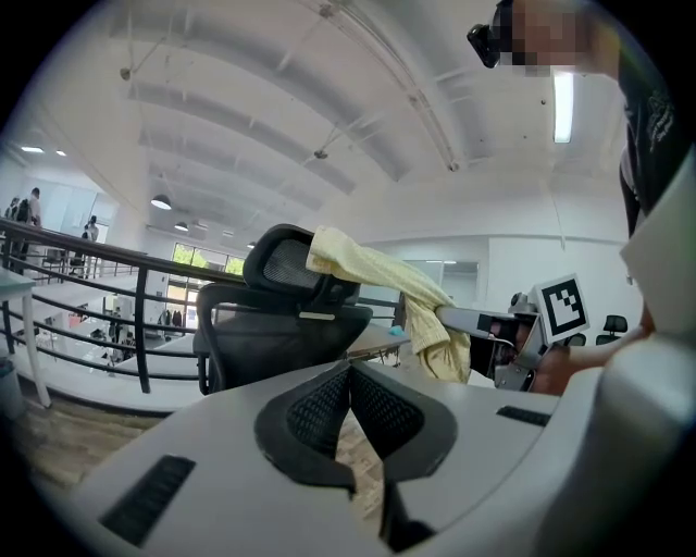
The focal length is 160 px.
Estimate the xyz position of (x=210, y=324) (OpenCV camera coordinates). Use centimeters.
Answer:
(-30.1, 10.0, 29.0)

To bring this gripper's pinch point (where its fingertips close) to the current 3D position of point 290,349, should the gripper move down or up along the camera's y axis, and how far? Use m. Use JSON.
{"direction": "down", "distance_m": 0.142}

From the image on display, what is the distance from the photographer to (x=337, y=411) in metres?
0.09

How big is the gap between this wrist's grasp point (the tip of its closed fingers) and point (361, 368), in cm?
1.6

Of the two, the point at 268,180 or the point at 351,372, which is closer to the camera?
the point at 351,372

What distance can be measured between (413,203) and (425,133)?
1.16m

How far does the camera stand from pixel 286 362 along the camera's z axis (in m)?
0.44

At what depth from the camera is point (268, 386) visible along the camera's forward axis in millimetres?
71

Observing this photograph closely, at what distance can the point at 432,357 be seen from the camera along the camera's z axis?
187mm

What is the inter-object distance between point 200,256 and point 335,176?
5.33 m

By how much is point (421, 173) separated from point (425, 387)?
349.6cm

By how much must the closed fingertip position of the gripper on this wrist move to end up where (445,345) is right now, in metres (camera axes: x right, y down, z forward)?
(0.117, 0.032, 0.074)

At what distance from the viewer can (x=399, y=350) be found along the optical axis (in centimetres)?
325.4

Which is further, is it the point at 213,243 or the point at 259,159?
the point at 213,243

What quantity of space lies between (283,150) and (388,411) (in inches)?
148.24

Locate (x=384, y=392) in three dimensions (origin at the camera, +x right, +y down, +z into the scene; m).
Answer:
(0.018, 0.057, 0.072)

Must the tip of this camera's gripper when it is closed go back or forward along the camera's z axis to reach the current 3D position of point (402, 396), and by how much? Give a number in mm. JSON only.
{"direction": "back", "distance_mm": 47}

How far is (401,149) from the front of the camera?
2.24 m

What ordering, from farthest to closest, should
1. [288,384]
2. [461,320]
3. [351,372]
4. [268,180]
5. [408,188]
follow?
[268,180] → [408,188] → [461,320] → [351,372] → [288,384]

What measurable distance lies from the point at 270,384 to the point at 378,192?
12.053ft

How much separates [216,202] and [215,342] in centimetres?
568.0

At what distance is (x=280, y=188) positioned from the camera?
366.6 centimetres

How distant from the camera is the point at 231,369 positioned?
369 millimetres

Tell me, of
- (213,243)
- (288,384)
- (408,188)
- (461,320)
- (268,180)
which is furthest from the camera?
(213,243)

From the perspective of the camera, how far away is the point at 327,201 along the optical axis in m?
4.22

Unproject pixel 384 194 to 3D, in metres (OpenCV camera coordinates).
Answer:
(0.731, -1.710, 3.056)
